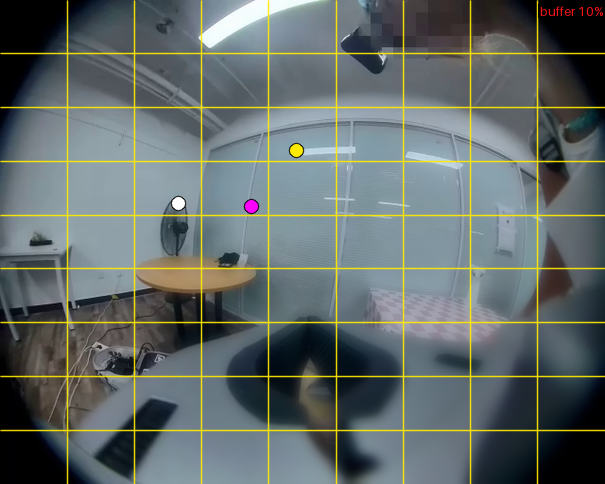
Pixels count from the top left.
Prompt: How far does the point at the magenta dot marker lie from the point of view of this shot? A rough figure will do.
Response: 5 ft.

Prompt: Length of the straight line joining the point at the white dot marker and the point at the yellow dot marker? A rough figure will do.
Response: 5 ft.

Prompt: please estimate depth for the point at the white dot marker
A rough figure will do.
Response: 5 ft.

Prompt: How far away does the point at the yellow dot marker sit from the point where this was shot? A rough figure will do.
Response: 4 ft.

